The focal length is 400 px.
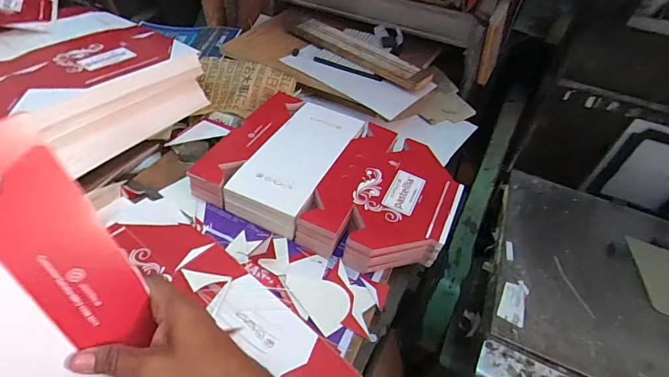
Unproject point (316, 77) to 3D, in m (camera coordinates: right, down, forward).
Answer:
(-0.040, -0.244, 0.875)

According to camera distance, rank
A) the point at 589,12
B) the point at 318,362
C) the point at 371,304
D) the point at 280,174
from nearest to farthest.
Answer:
the point at 318,362
the point at 371,304
the point at 280,174
the point at 589,12

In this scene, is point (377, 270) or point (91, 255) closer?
point (91, 255)

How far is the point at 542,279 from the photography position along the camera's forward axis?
519 millimetres

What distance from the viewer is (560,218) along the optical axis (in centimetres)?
71.9

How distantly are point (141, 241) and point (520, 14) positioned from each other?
31.70 inches

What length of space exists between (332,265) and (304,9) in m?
0.762

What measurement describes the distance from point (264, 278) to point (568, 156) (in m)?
0.836

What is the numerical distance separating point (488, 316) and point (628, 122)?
0.617 metres

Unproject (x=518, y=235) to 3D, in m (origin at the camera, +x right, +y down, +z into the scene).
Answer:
(0.290, 0.074, 0.627)

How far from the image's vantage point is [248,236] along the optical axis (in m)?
0.605

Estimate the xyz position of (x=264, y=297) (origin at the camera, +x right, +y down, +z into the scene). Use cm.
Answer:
(-8.7, 13.5, 49.1)

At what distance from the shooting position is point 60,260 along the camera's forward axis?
0.302 m

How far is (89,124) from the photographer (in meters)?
0.634

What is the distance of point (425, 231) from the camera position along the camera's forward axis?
581 millimetres

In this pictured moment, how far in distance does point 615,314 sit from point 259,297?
45.1 centimetres

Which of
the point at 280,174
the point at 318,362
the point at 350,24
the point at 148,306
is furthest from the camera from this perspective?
the point at 350,24

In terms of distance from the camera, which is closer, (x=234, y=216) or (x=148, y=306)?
(x=148, y=306)

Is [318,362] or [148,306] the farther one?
[318,362]

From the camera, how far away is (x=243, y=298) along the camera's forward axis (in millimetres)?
485

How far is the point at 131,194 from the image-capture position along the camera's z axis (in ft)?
2.074

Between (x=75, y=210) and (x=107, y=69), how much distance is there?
1.553ft

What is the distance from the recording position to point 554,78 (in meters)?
0.810
